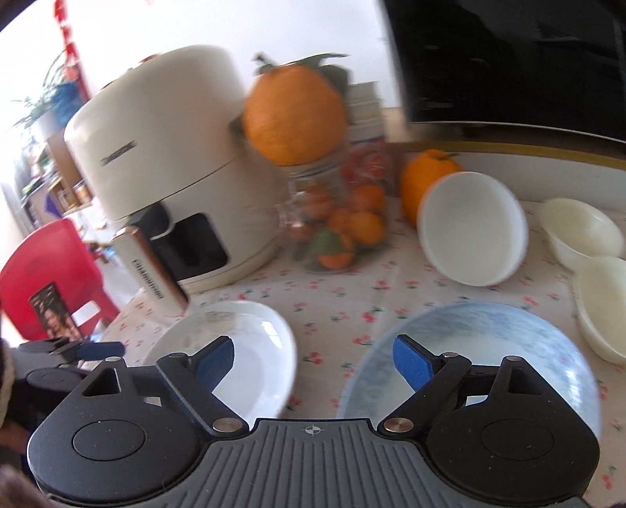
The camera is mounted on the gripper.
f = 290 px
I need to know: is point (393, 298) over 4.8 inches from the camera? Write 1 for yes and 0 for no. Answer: 1
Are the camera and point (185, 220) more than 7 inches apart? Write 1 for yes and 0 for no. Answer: 1
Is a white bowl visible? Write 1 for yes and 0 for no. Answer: 1
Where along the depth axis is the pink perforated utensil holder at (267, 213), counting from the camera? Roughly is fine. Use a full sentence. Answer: I don't see any pink perforated utensil holder in this image.
